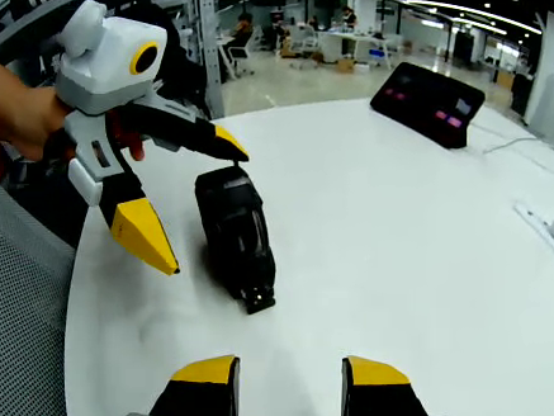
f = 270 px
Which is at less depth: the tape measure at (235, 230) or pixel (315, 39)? the tape measure at (235, 230)
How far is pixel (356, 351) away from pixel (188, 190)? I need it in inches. 10.9 inches
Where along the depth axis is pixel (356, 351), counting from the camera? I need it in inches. 6.5 inches
